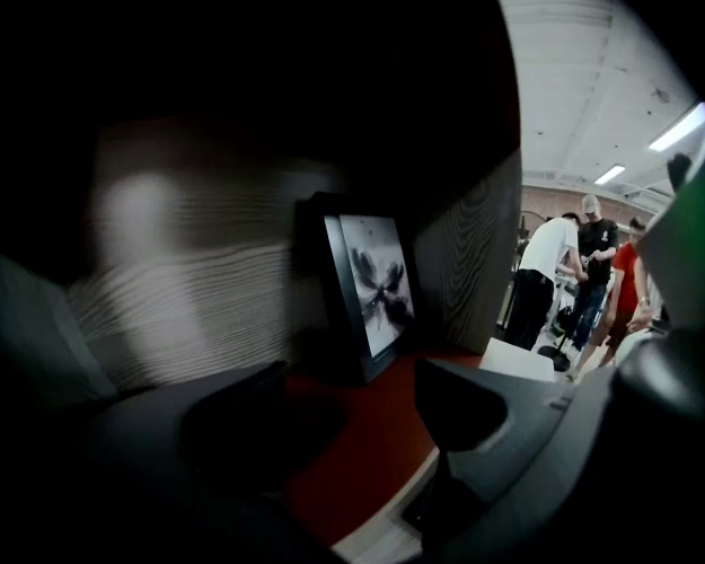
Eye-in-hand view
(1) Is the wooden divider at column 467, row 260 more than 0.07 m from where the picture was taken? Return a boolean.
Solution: true
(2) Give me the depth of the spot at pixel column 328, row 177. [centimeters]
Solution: 13.0 cm
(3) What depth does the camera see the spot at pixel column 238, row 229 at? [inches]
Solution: 3.8 in
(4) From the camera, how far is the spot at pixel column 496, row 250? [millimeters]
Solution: 121 mm
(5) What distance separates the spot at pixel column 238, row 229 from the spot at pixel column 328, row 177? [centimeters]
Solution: 8.3 cm
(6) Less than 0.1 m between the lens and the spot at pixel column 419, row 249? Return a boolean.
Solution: false
